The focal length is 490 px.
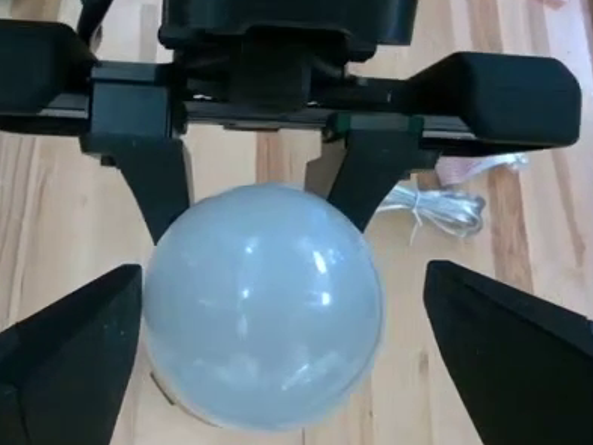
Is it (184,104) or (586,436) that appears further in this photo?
(184,104)

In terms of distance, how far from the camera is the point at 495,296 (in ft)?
0.29

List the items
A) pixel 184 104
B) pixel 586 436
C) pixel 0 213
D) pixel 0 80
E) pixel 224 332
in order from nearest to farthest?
pixel 586 436, pixel 224 332, pixel 0 80, pixel 184 104, pixel 0 213

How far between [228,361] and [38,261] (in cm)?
34.3

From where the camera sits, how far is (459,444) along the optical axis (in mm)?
398

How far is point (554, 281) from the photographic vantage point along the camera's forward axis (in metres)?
0.44

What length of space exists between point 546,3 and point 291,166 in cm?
31.3

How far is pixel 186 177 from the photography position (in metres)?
0.14

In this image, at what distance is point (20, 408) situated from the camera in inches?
2.30

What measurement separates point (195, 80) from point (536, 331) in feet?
0.36

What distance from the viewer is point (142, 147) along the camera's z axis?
5.32 inches

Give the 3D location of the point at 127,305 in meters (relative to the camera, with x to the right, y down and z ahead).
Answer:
(-0.033, 0.016, 0.093)

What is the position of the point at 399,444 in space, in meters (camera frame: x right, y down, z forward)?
(0.077, 0.170, 0.391)

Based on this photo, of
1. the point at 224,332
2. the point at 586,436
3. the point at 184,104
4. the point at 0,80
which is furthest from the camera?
the point at 184,104

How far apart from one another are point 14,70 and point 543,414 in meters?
0.14

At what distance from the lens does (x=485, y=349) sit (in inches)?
3.51

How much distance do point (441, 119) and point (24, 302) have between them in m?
0.35

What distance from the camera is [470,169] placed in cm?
44.4

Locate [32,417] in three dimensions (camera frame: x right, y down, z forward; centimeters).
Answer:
(-3.4, 2.5, 6.1)

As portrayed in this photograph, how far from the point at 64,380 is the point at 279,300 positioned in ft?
0.14

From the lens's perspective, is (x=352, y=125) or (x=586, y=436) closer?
(x=586, y=436)

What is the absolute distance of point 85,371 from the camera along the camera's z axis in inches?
2.99

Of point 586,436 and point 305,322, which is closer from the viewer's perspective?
point 586,436
